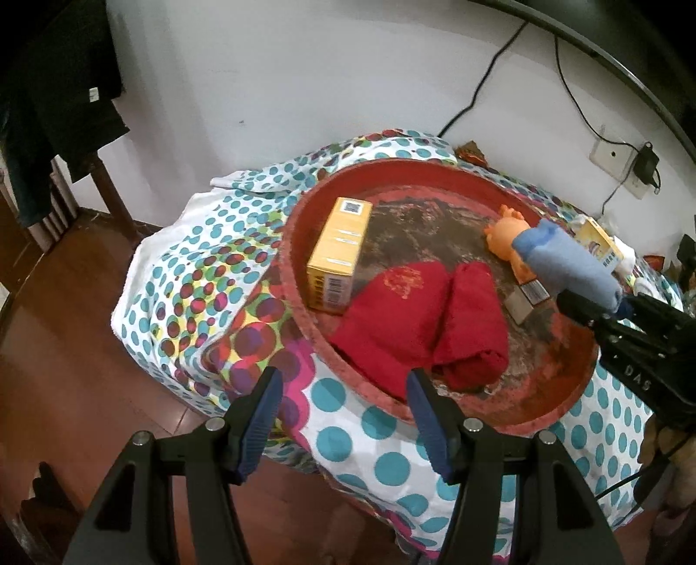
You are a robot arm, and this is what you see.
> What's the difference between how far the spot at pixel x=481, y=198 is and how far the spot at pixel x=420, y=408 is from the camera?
21.6 centimetres
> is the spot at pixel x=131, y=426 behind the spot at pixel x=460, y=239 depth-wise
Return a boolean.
True
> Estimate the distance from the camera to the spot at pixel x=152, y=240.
42.5 centimetres
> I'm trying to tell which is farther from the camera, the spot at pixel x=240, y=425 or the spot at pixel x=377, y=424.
The spot at pixel x=377, y=424
